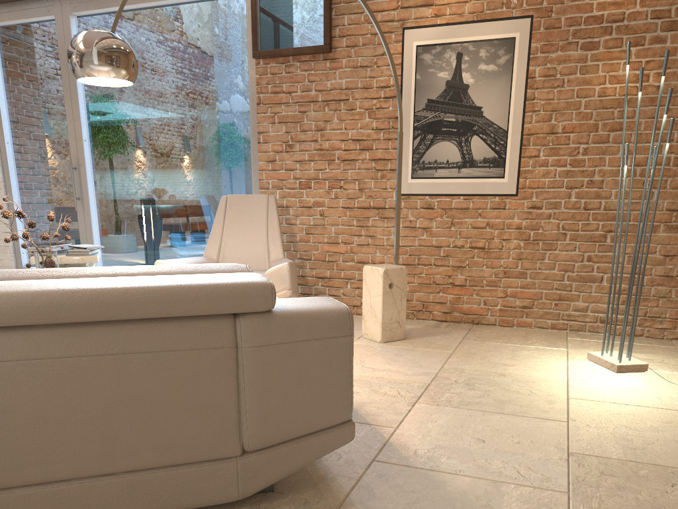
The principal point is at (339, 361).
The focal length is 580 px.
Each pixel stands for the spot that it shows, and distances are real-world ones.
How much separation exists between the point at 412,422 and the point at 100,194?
4.54m

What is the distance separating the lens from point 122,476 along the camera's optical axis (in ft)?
5.47

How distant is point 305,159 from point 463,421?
303cm

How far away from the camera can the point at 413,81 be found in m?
4.30

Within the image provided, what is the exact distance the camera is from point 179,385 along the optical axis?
1.65 m

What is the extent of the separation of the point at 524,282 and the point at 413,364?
57.9 inches

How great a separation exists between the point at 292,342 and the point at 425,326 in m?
2.95

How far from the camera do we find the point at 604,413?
106 inches

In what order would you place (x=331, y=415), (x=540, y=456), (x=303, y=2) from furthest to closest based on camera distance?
(x=303, y=2) > (x=540, y=456) > (x=331, y=415)

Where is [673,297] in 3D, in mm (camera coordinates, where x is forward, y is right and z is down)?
(4072, 2356, -458)

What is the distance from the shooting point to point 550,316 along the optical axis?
4.40 metres

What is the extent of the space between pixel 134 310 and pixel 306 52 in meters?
3.73

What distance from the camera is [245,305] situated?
164cm

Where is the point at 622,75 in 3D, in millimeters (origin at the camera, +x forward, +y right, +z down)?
(3848, 1887, -1907)

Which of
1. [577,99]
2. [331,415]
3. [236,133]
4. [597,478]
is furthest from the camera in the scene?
[236,133]

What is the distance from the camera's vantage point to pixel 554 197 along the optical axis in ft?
13.7

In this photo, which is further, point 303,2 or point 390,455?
point 303,2

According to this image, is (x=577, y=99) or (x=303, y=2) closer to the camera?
(x=577, y=99)

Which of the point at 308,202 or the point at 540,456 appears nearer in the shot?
the point at 540,456

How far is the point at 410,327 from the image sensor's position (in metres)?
4.51

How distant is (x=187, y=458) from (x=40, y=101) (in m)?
5.46

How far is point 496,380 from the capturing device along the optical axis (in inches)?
125

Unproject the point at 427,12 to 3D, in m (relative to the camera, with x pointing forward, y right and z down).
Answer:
(4.17, 0.64, -2.52)
